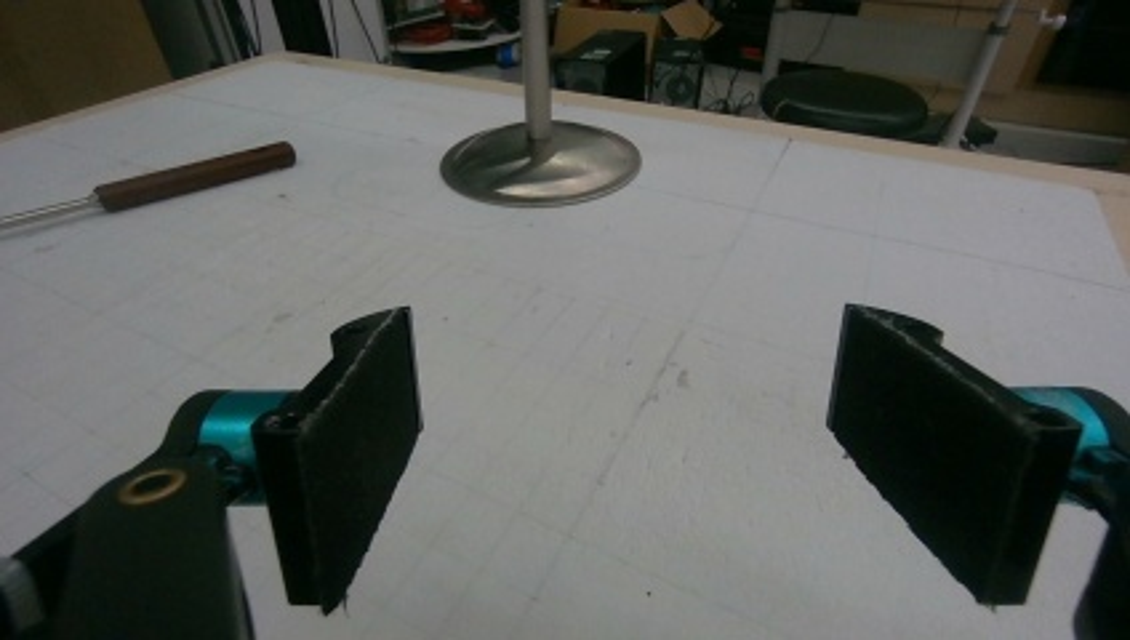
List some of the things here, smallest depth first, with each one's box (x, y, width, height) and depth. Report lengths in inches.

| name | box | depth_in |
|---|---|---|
| wooden handle screwdriver | [0, 141, 296, 91] | 16.2 |
| metal stand | [440, 0, 202, 208] | 16.2 |
| black stool | [760, 69, 167, 70] | 44.1 |
| metal stand | [941, 0, 77, 147] | 59.9 |
| metal stand | [373, 3, 19, 61] | 106.0 |

